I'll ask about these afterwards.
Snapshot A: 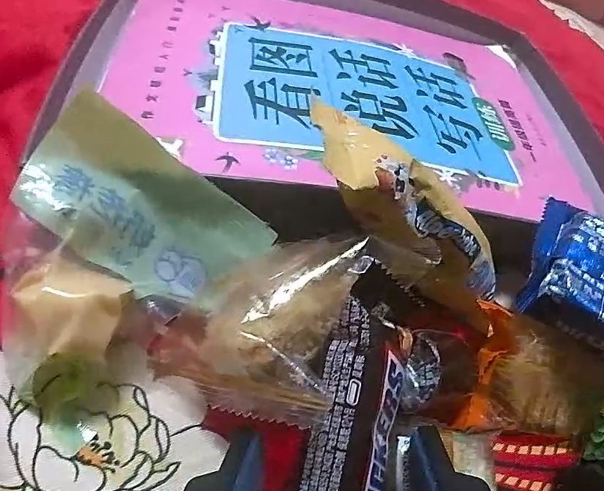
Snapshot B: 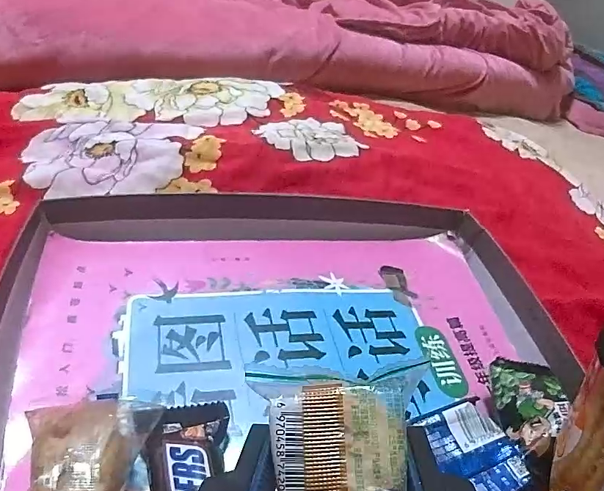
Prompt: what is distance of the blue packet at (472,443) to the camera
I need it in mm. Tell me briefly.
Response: 168 millimetres from the camera.

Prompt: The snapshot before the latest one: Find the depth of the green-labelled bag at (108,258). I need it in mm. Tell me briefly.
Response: Somewhere near 119 millimetres.

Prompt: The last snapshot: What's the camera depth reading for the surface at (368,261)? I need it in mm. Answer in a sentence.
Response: It's roughly 300 millimetres from the lens.

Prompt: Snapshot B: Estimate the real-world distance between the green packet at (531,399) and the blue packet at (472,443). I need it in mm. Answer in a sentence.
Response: That's roughly 52 millimetres.

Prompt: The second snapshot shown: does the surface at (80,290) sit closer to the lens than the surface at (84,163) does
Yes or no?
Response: Yes.

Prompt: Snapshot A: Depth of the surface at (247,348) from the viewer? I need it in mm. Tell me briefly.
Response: Looks like 108 millimetres.

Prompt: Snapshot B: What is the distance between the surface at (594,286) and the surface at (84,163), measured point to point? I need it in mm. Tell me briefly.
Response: Roughly 429 millimetres.

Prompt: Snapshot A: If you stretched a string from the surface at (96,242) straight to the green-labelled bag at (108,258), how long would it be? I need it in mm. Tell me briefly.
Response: Roughly 6 millimetres.

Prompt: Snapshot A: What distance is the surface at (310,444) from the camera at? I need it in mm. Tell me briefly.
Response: Approximately 105 millimetres.

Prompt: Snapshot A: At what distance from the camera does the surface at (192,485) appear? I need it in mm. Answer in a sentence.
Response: It's about 86 millimetres away.

